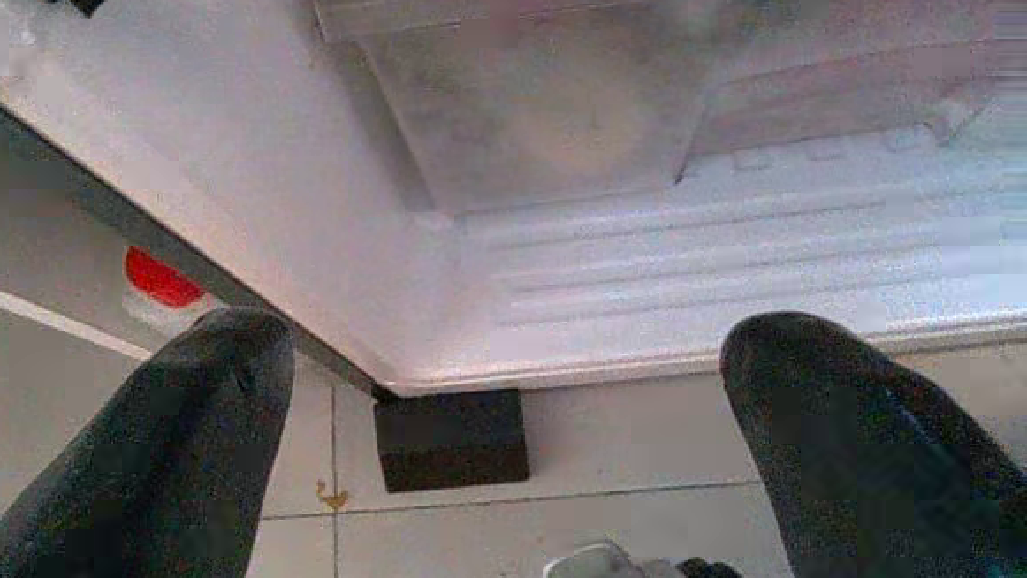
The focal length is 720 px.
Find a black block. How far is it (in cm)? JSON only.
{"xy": [455, 439], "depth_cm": 52.2}
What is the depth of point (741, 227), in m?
0.479
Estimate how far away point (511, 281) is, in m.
0.494
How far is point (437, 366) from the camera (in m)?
0.489
